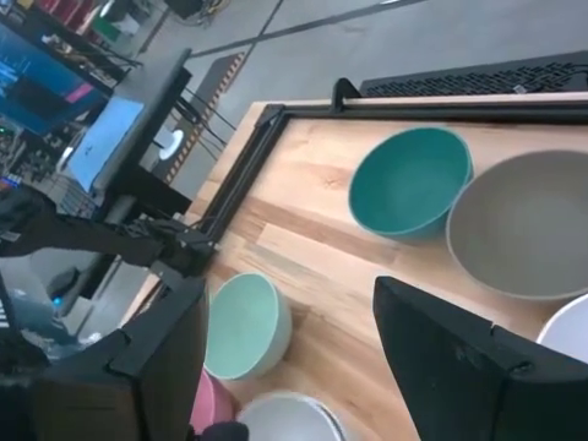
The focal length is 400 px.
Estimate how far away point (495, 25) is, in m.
1.701
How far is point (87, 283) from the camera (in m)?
1.023
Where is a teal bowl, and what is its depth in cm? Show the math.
Location: (414, 173)
Opposite edges: (381, 235), (438, 128)
Span in the image = √((438 - 381)² + (235 - 128)²) = 121 px
Actual span ≈ 14.6 cm
Depth = focal length × actual span / span in the image = 400 × 14.6 / 121 = 48.3 cm
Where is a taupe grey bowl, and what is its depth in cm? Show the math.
Location: (544, 233)
Opposite edges: (545, 152), (545, 299)
Span in the image = 299 - 152 = 147 px
Actual span ≈ 13.9 cm
Depth = focal length × actual span / span in the image = 400 × 13.9 / 147 = 37.8 cm
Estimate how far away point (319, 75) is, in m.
2.461
